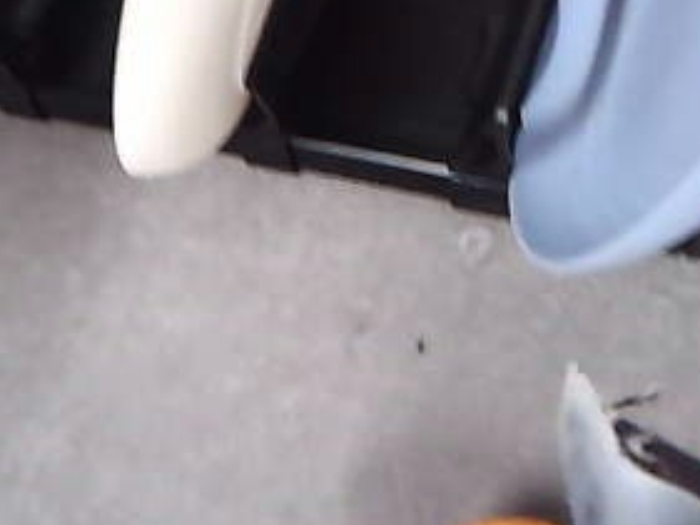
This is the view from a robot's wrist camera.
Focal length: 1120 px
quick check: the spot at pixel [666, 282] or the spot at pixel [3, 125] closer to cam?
That's the spot at pixel [666, 282].
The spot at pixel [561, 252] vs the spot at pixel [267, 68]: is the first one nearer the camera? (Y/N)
Y
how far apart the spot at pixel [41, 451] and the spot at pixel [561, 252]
Roughly 0.23 meters in a straight line.
